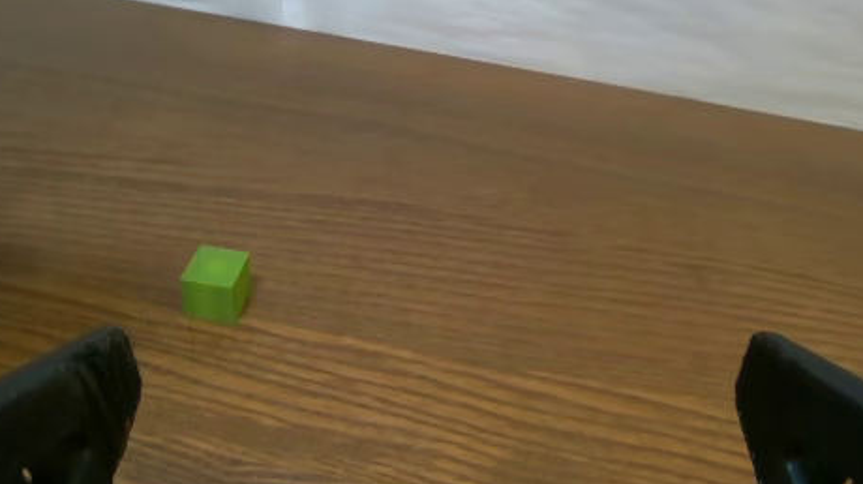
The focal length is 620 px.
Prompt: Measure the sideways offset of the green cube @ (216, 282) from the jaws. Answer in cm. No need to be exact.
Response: left: 11

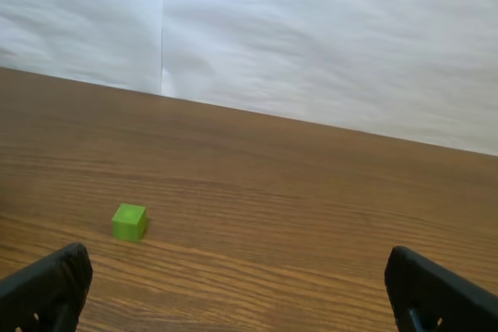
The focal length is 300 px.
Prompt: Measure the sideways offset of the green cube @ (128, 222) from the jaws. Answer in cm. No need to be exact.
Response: left: 11

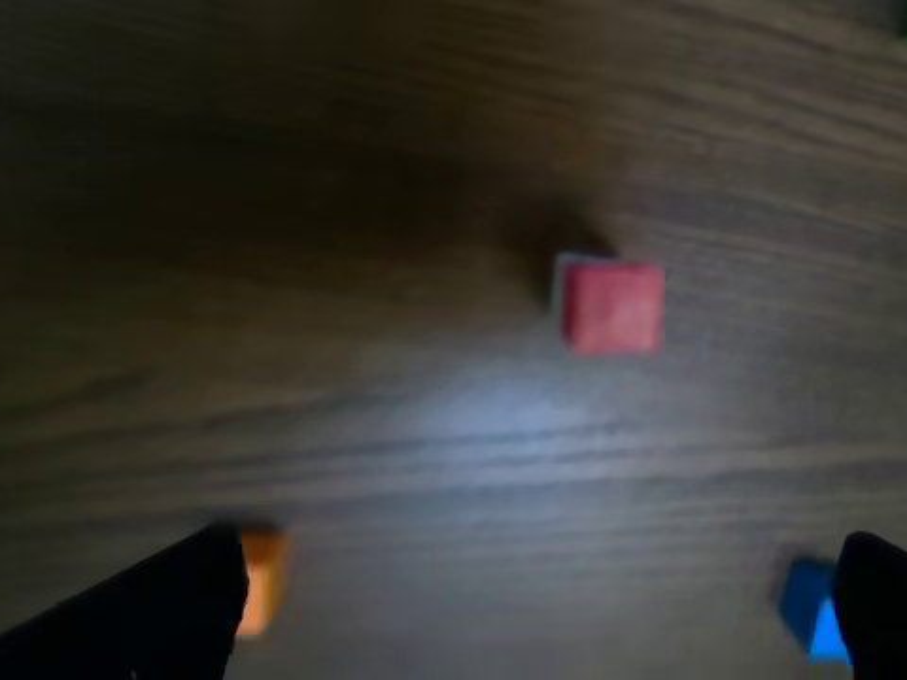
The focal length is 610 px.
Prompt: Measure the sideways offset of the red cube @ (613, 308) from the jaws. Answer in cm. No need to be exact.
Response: right: 2

